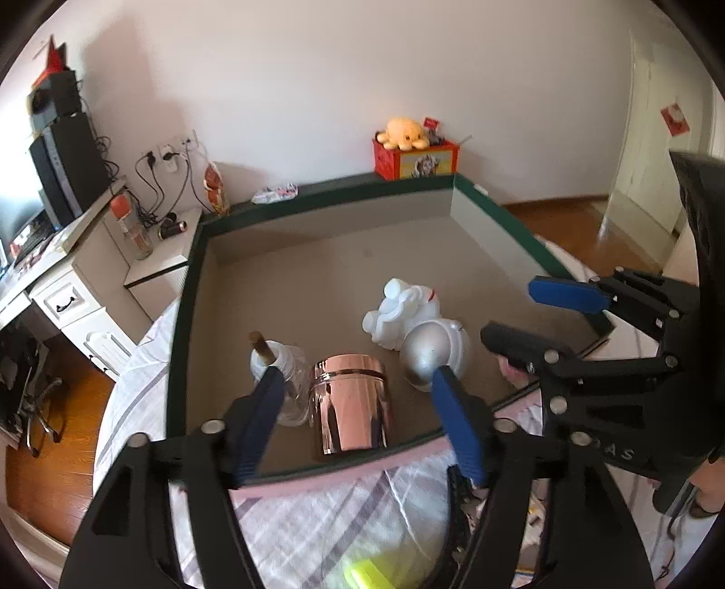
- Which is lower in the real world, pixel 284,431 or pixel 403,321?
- Pixel 284,431
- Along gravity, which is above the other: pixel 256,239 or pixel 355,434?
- Pixel 355,434
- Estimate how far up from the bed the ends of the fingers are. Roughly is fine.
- Around 5cm
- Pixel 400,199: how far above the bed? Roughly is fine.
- Around 3cm
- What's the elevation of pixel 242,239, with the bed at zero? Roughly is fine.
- Around 3cm
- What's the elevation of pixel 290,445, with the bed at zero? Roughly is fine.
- Around 0cm
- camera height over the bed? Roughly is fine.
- Around 17cm
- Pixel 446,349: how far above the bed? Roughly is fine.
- Around 4cm
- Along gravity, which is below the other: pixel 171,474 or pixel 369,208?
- Pixel 369,208
